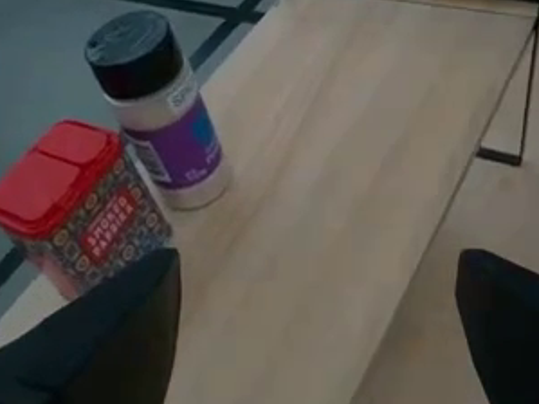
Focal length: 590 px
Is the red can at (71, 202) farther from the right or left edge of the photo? Right
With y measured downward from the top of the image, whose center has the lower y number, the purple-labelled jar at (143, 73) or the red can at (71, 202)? The purple-labelled jar
